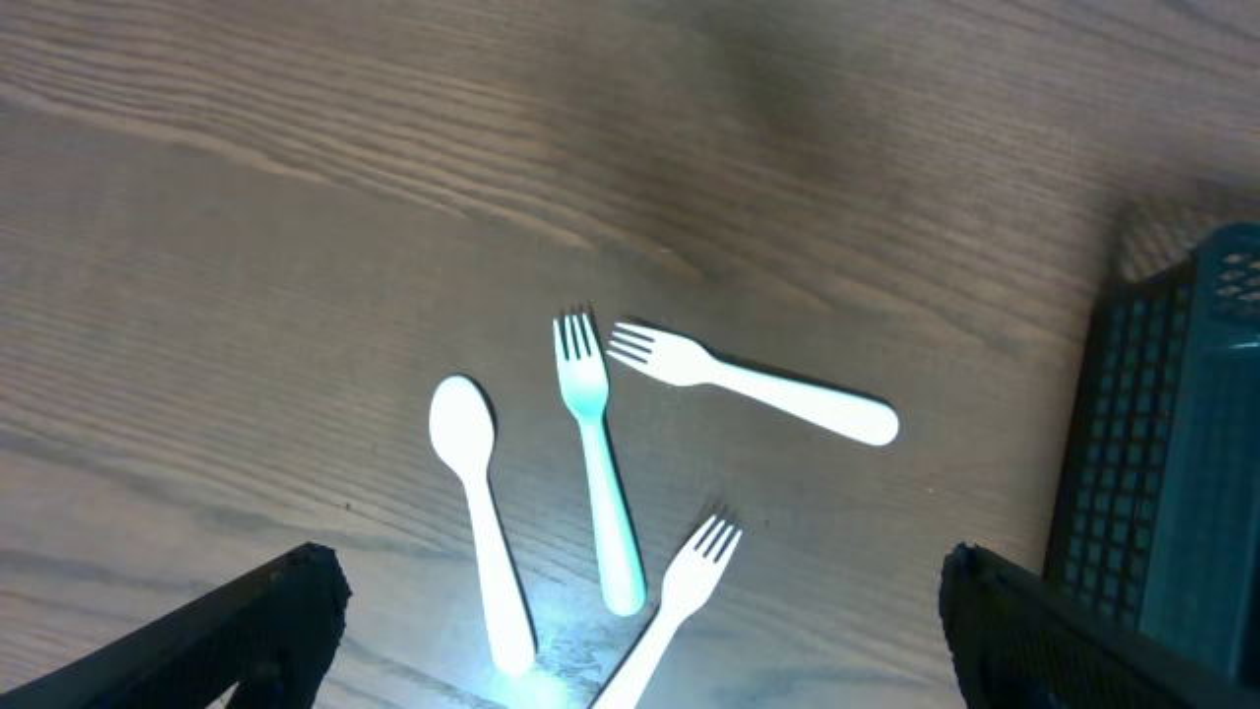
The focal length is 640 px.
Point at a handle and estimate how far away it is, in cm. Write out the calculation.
Position in the image: (623, 581)
Endpoints: (599, 419), (627, 614)
Span in the image = √((627 − 599)² + (614 − 419)²) = 197 px
Physical span ≈ 10.3 cm
Depth = focal length × physical span ÷ span in the image = 640 × 10.3 ÷ 197 = 33.5 cm
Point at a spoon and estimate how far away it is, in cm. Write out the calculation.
Position in the image: (461, 424)
Endpoints: (451, 376), (510, 674)
Span in the image = √((510 − 451)² + (674 − 376)²) = 304 px
Physical span ≈ 16.1 cm
Depth = focal length × physical span ÷ span in the image = 640 × 16.1 ÷ 304 = 33.9 cm
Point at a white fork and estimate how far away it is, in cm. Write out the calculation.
Position in the image: (666, 355)
Endpoints: (612, 339), (897, 433)
Span in the image = √((897 − 612)² + (433 − 339)²) = 300 px
Physical span ≈ 16.2 cm
Depth = focal length × physical span ÷ span in the image = 640 × 16.2 ÷ 300 = 34.6 cm
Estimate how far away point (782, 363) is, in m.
0.351
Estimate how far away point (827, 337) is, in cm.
35.3
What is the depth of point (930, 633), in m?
0.335
